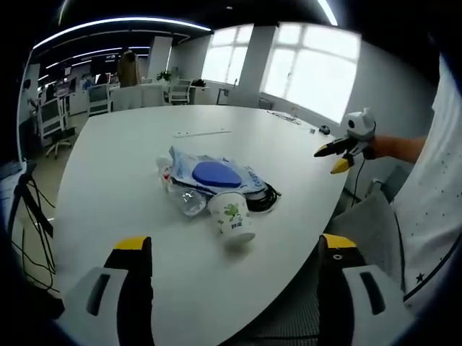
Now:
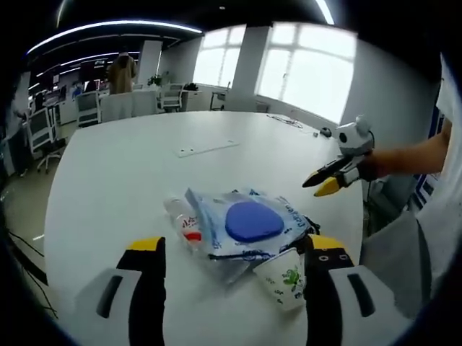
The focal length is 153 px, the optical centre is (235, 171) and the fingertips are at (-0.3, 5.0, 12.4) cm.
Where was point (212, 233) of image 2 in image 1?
[179, 170]
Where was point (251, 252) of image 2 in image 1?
[204, 188]
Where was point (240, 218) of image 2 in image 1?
[204, 169]
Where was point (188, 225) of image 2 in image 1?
[168, 170]
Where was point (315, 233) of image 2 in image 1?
[274, 197]
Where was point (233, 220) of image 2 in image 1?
[199, 169]
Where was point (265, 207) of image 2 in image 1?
[228, 168]
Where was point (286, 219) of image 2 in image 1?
[246, 179]
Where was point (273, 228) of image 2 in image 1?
[230, 181]
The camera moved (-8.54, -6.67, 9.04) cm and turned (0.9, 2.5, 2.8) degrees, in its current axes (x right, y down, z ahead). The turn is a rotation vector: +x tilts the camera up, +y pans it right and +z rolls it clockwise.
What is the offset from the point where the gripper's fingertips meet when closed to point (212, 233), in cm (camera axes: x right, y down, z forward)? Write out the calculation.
In image 1: (179, 170)
Lens distortion: too large to triangulate
Estimated depth ≈ 16.8 cm
Right of the camera ≈ -2.7 cm
Down from the camera ≈ 7.3 cm
Offset = (right, down, depth) - fingertips = (-2.7, 7.3, 16.8) - (-0.3, 5.0, 12.4) = (-2.4, 2.3, 4.4) cm
Between the fingers? no
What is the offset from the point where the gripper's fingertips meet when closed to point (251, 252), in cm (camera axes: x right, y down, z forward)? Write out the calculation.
In image 1: (204, 188)
Lens distortion: too large to triangulate
Estimated depth ≈ 17.5 cm
Right of the camera ≈ 2.1 cm
Down from the camera ≈ 10.4 cm
Offset = (right, down, depth) - fingertips = (2.1, 10.4, 17.5) - (-0.3, 5.0, 12.4) = (2.4, 5.4, 5.1) cm
Between the fingers? no
